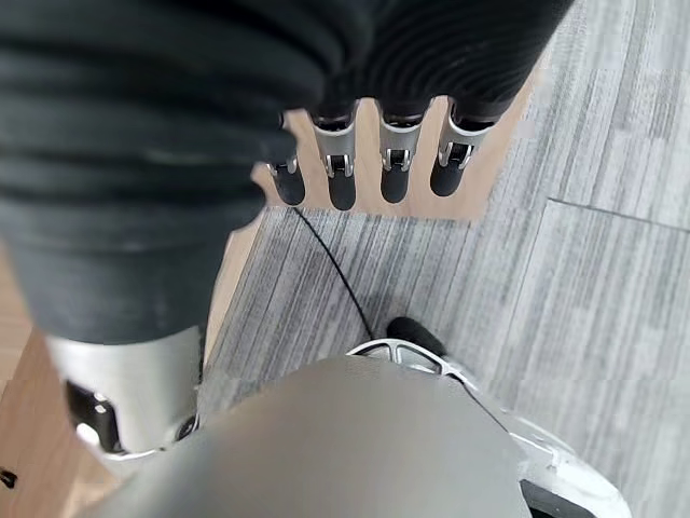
Q: What's the straight distance from the surface at (313,239) over to the surface at (169,378)?
A: Around 61.6 cm.
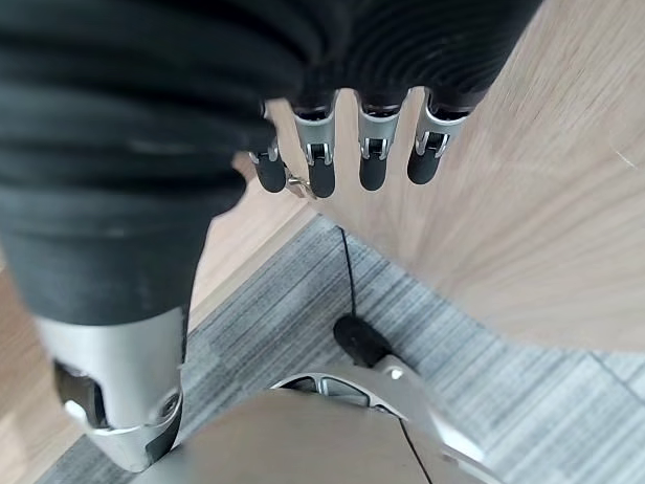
Q: What's the straight distance from the surface at (357,310) over to the surface at (156,306)?
A: Around 58.5 cm.
